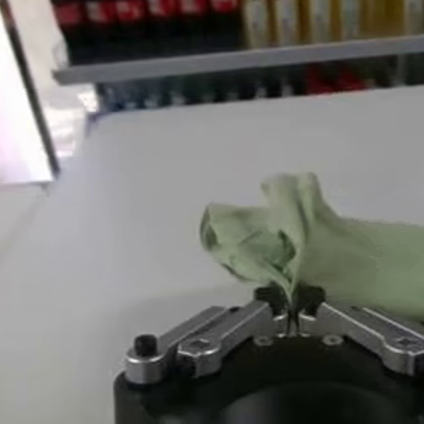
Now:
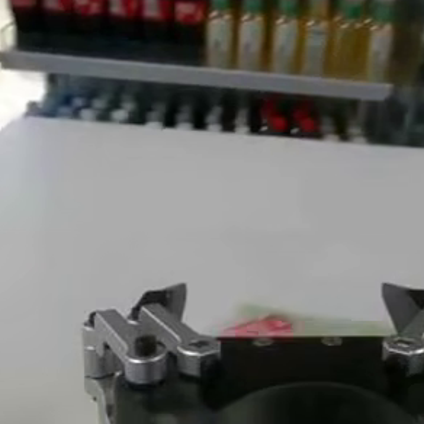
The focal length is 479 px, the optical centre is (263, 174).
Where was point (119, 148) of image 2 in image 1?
[204, 127]
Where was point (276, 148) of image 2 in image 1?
[346, 104]
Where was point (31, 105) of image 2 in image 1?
[89, 115]
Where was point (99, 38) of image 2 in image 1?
[144, 40]
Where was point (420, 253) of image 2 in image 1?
out of view
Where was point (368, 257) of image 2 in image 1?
out of view
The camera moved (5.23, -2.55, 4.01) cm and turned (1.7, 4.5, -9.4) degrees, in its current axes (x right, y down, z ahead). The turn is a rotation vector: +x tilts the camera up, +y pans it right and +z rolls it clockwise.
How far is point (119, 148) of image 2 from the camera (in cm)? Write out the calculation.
Match in image 1: (204, 127)
Lens distortion: small
With the camera's turn undone = (204, 127) rotated by (-1.7, -4.5, 9.4) degrees = (173, 129)
Shift in x = 173 - 119 = 54 px
Pixels from centre = 173 - 263 = -90 px
Depth = (focal length * move right - pixels from centre * move ahead) / shift = (479 * 5.23 - (-90) * 4.01) / 54 = (2505.17 - (-360.9)) / 54 = 2866.07 / 54 = 53.1 cm
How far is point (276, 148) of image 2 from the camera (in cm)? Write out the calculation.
Match in image 1: (346, 104)
Lens distortion: small
With the camera's turn undone = (346, 104) rotated by (-1.7, -4.5, 9.4) degrees = (317, 130)
Shift in x = 317 - 276 = 41 px
Pixels from centre = 317 - 263 = 54 px
Depth = (focal length * move right - pixels from centre * move ahead) / shift = (479 * 5.23 - 54 * 4.01) / 41 = (2505.17 - 216.54) / 41 = 2288.63 / 41 = 55.8 cm
